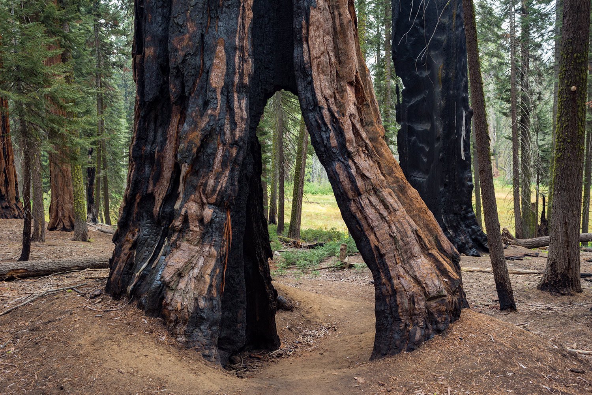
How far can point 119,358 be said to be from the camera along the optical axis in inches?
134

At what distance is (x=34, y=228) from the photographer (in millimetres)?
11180

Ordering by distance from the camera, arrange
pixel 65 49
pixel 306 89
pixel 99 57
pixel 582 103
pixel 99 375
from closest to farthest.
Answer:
pixel 99 375
pixel 306 89
pixel 582 103
pixel 65 49
pixel 99 57

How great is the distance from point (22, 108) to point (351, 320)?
6.86 meters

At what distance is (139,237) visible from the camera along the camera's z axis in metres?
4.67

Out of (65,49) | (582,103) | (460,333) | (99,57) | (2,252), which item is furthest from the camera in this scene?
(99,57)

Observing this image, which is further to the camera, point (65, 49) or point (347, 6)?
point (65, 49)

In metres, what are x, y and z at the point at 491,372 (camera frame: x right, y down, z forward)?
(1.67, 1.49, 3.43)

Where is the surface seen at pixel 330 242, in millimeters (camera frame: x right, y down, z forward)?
(1312, 1697, 15039)

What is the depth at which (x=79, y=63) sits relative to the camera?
50.6ft

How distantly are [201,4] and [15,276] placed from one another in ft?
17.6

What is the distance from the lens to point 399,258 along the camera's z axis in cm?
421

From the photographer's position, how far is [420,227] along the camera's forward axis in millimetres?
4520

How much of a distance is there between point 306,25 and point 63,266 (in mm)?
5902

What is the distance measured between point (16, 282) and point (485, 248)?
11628mm

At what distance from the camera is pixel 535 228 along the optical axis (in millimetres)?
18312

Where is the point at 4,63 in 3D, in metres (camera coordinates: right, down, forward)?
(-5.26, -2.42, 7.23)

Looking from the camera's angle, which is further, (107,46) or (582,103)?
(107,46)

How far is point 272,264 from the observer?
38.4 feet

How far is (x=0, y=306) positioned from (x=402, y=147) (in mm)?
10852

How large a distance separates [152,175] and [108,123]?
20305mm

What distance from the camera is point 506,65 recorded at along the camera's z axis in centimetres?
1716

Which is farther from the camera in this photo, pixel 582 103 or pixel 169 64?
pixel 582 103
